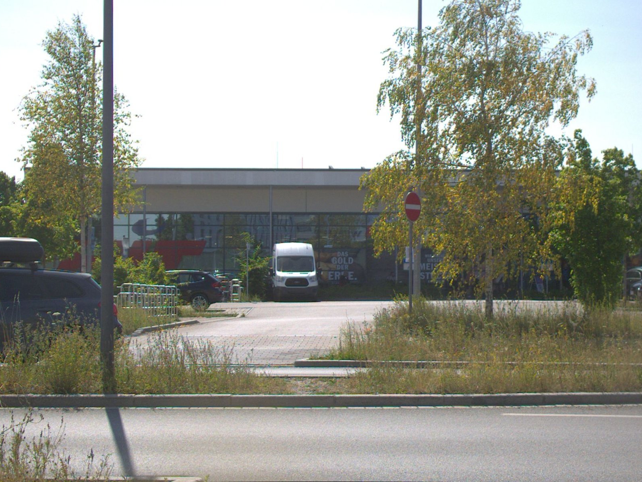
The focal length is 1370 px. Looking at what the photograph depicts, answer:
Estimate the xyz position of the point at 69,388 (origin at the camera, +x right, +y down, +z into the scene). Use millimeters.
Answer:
(-2606, 1518, 14261)

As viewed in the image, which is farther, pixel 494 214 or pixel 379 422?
pixel 494 214

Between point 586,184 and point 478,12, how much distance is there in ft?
14.5

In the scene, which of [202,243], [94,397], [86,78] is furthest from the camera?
[202,243]

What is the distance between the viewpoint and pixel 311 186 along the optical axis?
74.0m

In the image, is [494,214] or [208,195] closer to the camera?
[494,214]

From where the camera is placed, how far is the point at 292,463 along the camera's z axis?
10563 mm

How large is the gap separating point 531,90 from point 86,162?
9.47 m

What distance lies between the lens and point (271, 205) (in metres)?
74.0

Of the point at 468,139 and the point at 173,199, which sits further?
the point at 173,199

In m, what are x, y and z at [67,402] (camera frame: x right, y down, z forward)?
(-2.57, 1.62, 13.92)

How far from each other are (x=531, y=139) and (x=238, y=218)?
46.7 metres

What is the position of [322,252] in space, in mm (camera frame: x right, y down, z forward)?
(66, 544, 63440)

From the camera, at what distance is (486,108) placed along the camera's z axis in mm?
28219

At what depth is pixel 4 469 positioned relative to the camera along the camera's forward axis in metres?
8.73

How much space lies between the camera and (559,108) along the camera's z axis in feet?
95.9

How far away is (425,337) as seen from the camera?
22196 millimetres

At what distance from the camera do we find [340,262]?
7412cm

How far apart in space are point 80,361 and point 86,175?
15558 millimetres

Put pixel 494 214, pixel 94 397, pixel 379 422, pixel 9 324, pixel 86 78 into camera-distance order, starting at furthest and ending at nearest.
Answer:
1. pixel 86 78
2. pixel 494 214
3. pixel 9 324
4. pixel 94 397
5. pixel 379 422

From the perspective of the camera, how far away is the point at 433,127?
2923cm

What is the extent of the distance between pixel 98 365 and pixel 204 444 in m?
3.33

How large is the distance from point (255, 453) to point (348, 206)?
63.2 m
